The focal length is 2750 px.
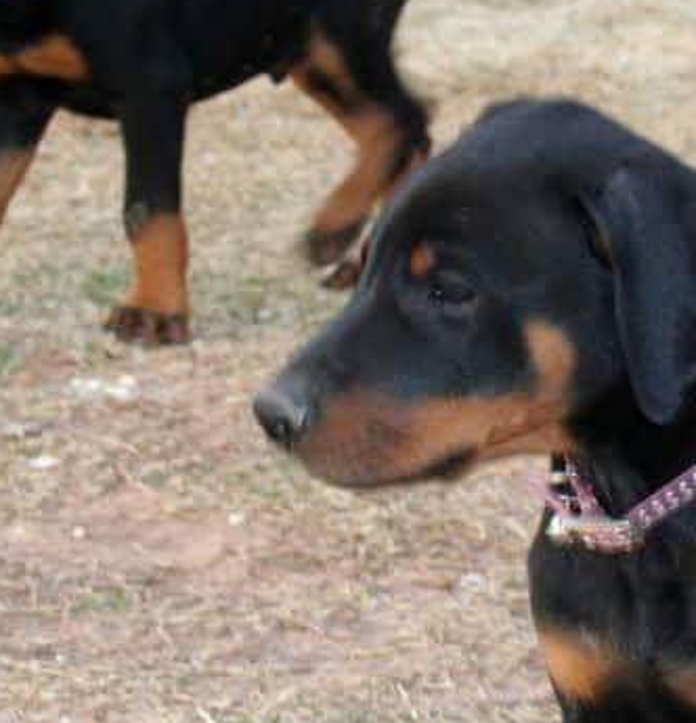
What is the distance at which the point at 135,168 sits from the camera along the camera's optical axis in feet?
22.3

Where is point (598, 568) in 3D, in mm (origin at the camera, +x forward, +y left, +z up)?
(3097, -283, -234)

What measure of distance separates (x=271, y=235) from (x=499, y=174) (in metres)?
4.85

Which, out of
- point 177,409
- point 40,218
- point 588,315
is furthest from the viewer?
point 40,218

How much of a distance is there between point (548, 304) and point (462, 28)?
7.72 m

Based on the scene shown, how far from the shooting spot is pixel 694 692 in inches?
119

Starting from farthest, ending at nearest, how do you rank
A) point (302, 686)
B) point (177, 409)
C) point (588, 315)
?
point (177, 409) → point (302, 686) → point (588, 315)

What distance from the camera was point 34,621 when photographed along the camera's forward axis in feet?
16.7

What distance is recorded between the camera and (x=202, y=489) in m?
5.74

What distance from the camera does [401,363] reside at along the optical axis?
118 inches

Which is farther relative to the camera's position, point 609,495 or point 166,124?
point 166,124

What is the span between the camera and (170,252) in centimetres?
674

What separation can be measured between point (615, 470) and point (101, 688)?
6.28ft

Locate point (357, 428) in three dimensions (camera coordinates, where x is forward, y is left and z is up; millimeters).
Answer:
(2993, -10, -73)

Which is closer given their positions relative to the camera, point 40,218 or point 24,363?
point 24,363

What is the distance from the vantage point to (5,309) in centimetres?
709

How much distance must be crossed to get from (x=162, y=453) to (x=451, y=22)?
508 centimetres

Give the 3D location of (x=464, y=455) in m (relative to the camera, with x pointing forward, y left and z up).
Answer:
(3.03, -0.13, -0.10)

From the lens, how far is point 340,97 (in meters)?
7.40

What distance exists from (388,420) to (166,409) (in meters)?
3.29

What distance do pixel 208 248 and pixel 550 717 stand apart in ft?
10.9

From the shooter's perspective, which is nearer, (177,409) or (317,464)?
(317,464)

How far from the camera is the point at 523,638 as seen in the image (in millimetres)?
4970
